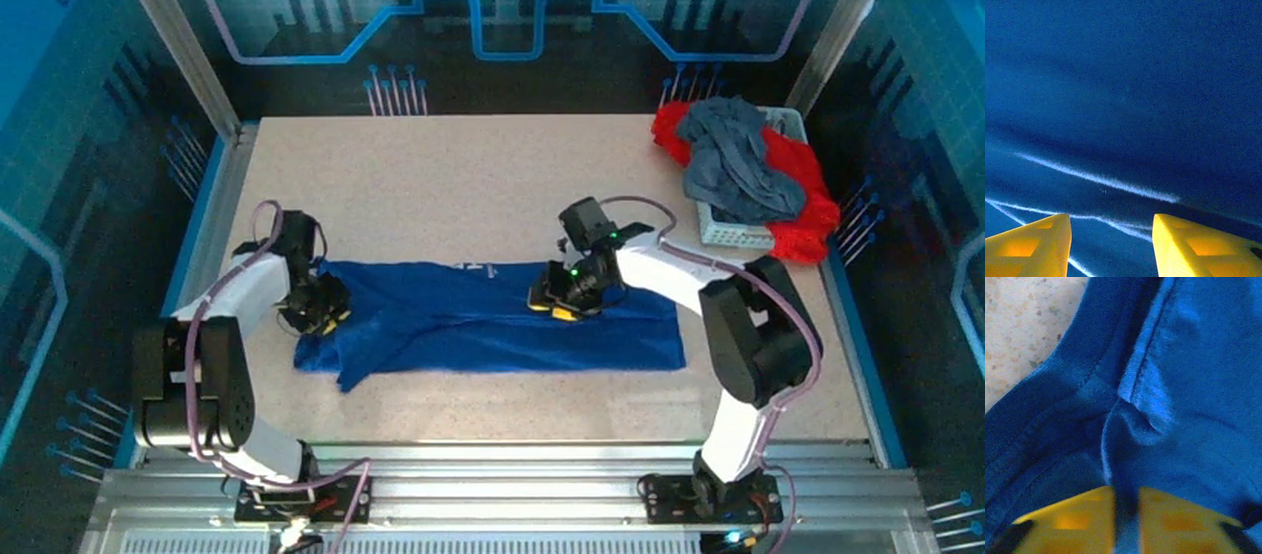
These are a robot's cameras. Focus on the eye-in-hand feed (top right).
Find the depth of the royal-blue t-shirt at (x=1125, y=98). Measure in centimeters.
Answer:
9.4 centimeters
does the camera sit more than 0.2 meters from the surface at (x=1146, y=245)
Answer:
no
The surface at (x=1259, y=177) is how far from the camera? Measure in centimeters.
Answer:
8.4 centimeters
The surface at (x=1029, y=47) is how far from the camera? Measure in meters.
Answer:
0.102 meters
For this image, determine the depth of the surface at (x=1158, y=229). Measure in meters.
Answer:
0.084 meters
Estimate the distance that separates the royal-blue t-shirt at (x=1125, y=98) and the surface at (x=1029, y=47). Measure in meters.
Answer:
0.052 meters
